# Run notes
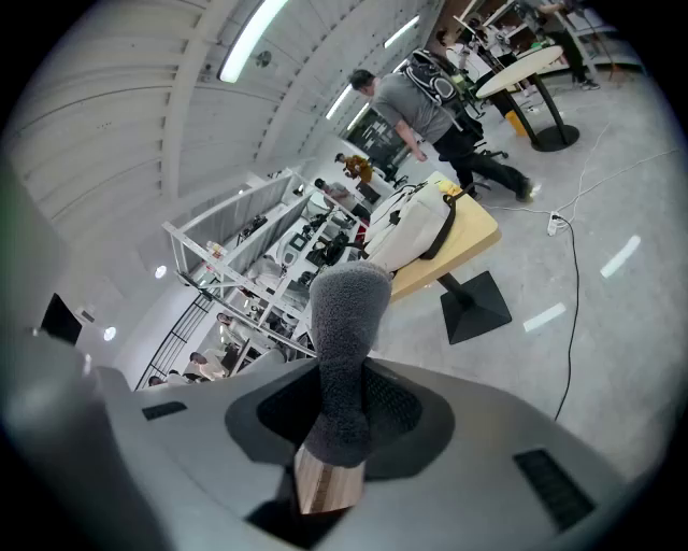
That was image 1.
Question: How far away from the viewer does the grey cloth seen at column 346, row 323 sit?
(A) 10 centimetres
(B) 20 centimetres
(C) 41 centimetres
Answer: (A) 10 centimetres

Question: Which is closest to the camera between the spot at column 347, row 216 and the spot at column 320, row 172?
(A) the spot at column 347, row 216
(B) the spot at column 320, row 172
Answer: (A) the spot at column 347, row 216

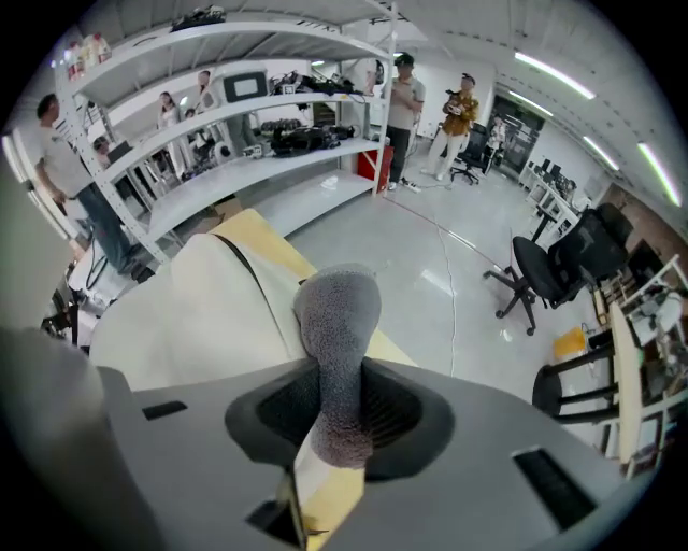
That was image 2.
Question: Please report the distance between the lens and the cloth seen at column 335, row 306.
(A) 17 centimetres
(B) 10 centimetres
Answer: (B) 10 centimetres

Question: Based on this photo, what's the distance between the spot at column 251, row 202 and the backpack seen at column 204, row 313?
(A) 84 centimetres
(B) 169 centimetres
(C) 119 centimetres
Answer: (B) 169 centimetres

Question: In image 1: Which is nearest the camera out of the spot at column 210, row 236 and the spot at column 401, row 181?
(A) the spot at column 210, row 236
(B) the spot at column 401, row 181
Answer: (A) the spot at column 210, row 236

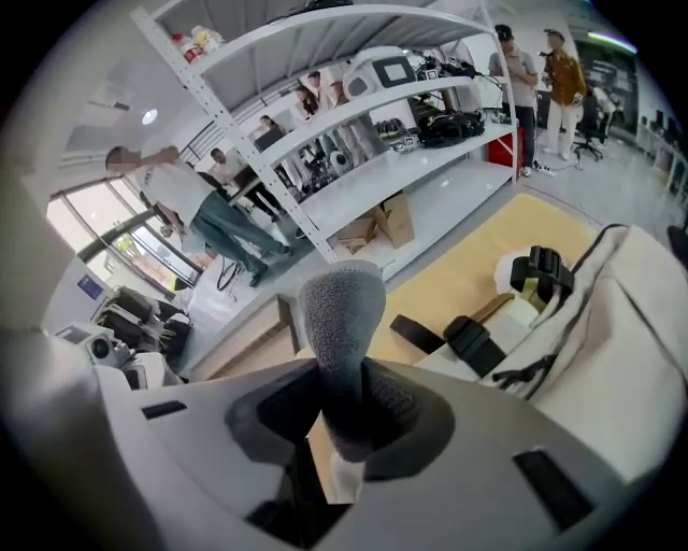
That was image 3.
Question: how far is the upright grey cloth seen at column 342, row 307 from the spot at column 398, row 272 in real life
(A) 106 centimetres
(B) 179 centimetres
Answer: (A) 106 centimetres

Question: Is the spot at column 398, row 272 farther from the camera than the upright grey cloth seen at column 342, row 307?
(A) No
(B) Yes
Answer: (B) Yes

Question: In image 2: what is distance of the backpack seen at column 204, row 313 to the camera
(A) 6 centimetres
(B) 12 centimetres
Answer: (B) 12 centimetres

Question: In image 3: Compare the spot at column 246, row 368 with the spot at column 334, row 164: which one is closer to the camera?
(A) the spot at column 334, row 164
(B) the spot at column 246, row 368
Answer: (B) the spot at column 246, row 368

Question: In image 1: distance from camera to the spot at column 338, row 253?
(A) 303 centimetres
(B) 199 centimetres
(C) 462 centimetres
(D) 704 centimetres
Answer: (B) 199 centimetres

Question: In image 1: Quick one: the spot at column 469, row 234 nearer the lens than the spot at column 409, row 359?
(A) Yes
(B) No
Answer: (A) Yes

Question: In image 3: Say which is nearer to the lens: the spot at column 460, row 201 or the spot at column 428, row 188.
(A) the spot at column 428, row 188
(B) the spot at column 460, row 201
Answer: (B) the spot at column 460, row 201

